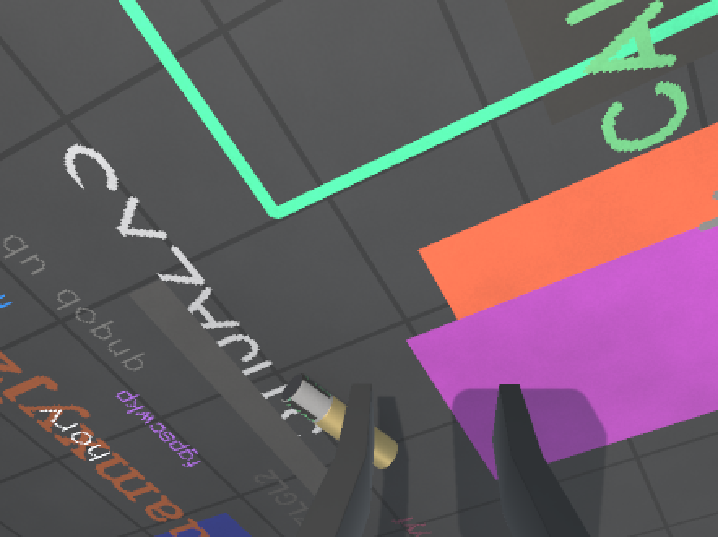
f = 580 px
Question: From the fingertips, how far forward (along the gripper axis) is the battery (centimetres)? Tell me briefly.
Answer: Estimated 1.6 centimeters.

Question: Depth reading at point [575, 171] (centimetres)? Tell me briefly.
Answer: About 15.0 centimeters.

Question: What lateral offset do the fingertips have to make up to be aligned with the battery (centimetres)? Tell me briefly.
Answer: Estimate: 3.1 centimeters to the left.

Question: Sideways distance, fingertips to point [575, 171] (centimetres)? Tell me briefly.
Answer: 3.6 centimeters to the right, more or less.

Question: How far do the fingertips need to slide left or right to match up with point [699, 510] (centimetres)? Tell me briefly.
Answer: Estimate: 10.7 centimeters to the right.

